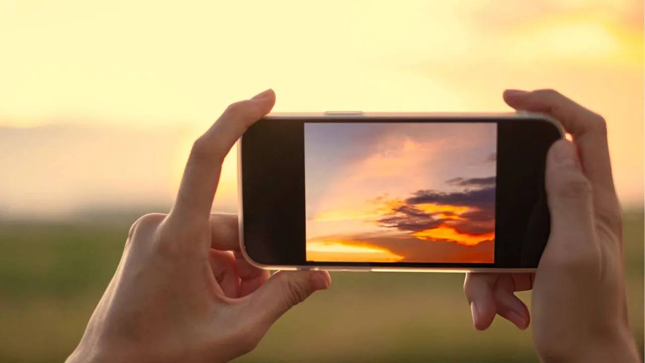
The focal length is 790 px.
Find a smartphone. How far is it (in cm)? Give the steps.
Position in the image: (395, 192)
Edges: (241, 194), (542, 189)
Apparent span = sqrt((542 - 241)^2 + (194 - 189)^2) = 301 px
Physical span ≈ 13.6 cm
Distance = focal length * physical span / apparent span = 790 * 13.6 / 301 = 35.7 cm
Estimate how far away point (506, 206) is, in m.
0.352
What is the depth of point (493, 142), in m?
0.349
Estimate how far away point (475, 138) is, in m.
0.349
